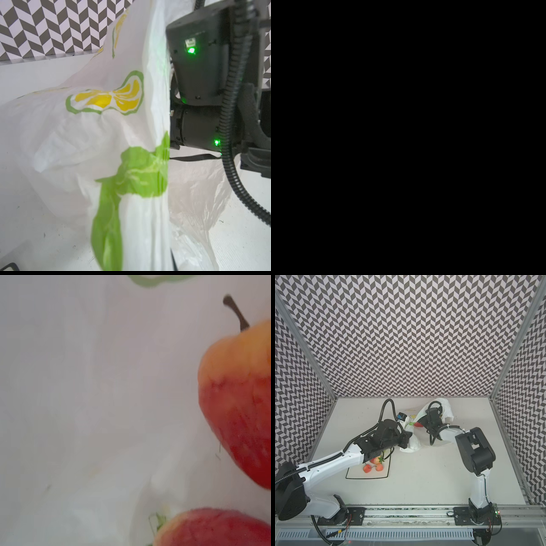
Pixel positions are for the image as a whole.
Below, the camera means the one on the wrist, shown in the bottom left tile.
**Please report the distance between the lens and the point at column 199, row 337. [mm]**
170 mm

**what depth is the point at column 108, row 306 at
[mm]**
223 mm

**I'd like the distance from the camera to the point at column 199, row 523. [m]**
0.127 m

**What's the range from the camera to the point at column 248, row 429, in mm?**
107 mm

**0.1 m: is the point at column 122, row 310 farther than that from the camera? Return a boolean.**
true

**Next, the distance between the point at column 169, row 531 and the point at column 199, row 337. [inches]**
4.1 in

